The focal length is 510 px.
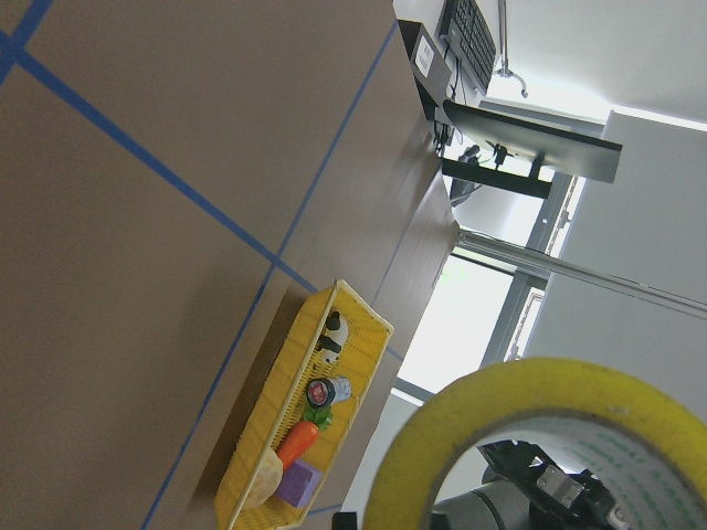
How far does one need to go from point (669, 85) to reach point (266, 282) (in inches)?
91.86

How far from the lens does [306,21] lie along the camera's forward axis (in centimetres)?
57.2

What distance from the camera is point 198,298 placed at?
0.569 metres

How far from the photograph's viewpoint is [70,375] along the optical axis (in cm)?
45.3

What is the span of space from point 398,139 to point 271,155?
352 millimetres

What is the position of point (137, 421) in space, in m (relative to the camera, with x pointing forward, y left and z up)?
(0.548, 0.231, -0.165)

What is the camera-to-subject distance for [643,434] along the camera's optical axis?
11.2cm

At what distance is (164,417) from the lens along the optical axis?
1.919 ft

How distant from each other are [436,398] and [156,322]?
1.506ft

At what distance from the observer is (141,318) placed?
1.656ft

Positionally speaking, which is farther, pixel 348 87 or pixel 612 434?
pixel 348 87

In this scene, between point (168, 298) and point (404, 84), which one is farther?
point (404, 84)

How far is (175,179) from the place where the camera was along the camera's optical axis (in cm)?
48.4

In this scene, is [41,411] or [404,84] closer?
[41,411]

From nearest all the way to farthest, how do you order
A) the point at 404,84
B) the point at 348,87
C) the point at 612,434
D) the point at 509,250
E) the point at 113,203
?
the point at 612,434 < the point at 113,203 < the point at 348,87 < the point at 404,84 < the point at 509,250

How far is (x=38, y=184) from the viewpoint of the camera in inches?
14.69

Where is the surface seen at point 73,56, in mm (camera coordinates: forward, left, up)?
(364, 199, 150)

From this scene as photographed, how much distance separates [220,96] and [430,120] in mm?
728

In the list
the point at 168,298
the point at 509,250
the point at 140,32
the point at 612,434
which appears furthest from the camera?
the point at 509,250

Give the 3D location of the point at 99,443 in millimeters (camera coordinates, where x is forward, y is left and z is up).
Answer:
(511, 253, -176)

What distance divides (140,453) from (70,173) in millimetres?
330

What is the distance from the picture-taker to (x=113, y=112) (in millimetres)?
406

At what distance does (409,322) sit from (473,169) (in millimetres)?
413
